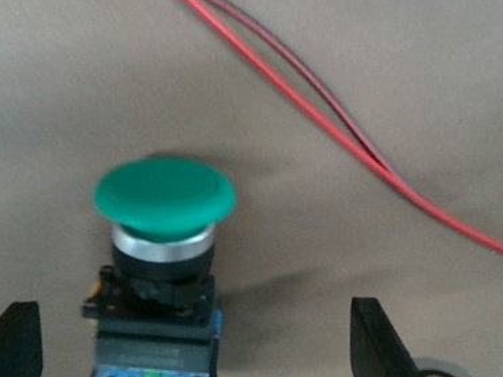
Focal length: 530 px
What's the gripper-frame vertical offset between the gripper's line and the green button at pixel column 165, row 200 (inches)? Return JSON. Use signs: + is down.
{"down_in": -1.6}
Give the horizontal offset in the image from the fingertips to the green button at pixel column 165, row 200. Use inches. Return JSON. Positive means right.
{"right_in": -0.3}
